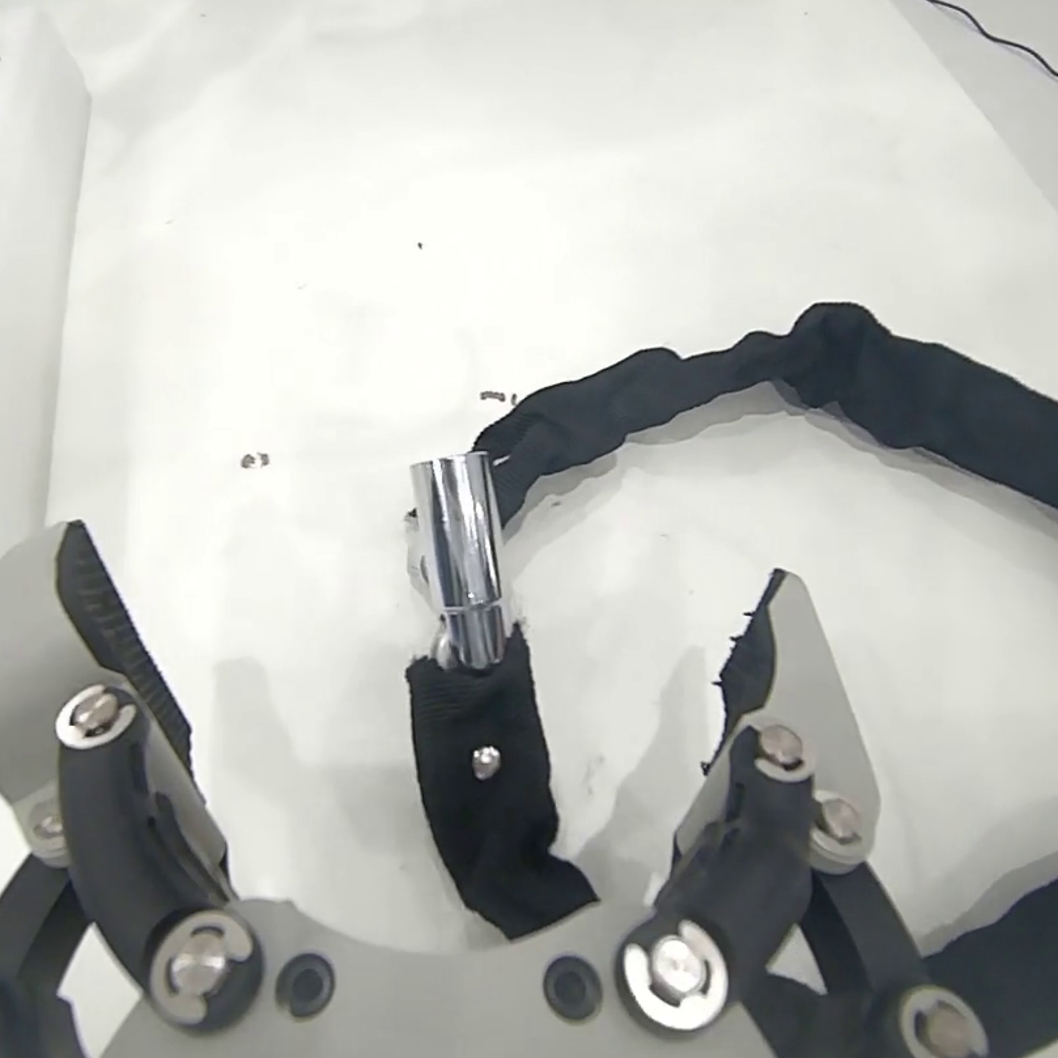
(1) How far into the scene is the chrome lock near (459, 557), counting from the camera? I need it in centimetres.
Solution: About 13.4 cm
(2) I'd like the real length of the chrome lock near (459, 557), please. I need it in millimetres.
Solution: About 47 mm
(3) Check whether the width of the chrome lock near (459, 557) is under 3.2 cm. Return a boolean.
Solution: True
